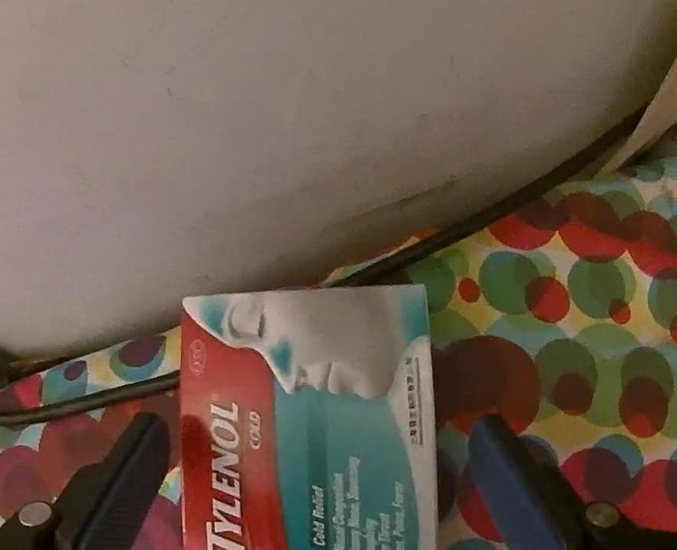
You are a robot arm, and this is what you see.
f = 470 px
Camera distance of the spot at (205,279)? [cm] Answer: 15.9 centimeters
Does the spot at (640,255) or the spot at (423,498) sit farther from the camera? Answer: the spot at (640,255)
Estimate the camera's range to the spot at (224,409). [cm] Answer: 11.9 centimeters
Distance from camera to the spot at (99,0): does it exceed 4.2 centimeters? Return a boolean. Answer: true
From the camera, how far is the spot at (417,384)? [cm] Answer: 12.0 centimeters
From the viewpoint of this shot, is the spot at (284,199) under 10 centimeters away? Return a boolean. Answer: false
